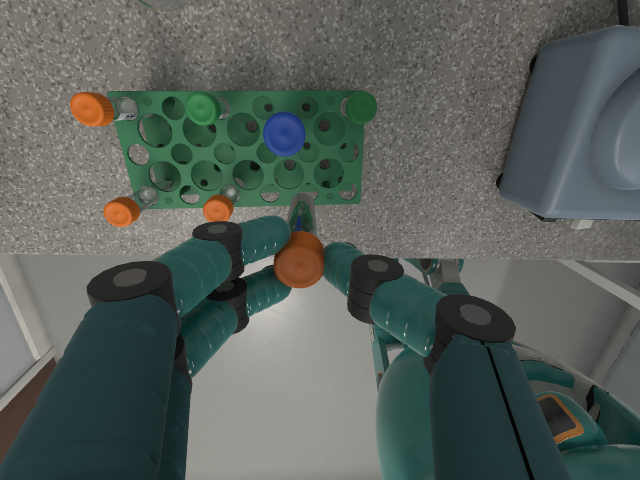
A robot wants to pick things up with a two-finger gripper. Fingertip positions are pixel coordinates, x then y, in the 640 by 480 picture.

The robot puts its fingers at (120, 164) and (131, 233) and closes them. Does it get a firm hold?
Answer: Yes

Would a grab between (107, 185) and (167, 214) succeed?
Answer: Yes

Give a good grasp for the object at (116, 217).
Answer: [[118, 179], [155, 222]]

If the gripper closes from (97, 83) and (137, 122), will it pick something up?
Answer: Yes

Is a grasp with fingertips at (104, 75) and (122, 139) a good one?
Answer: Yes

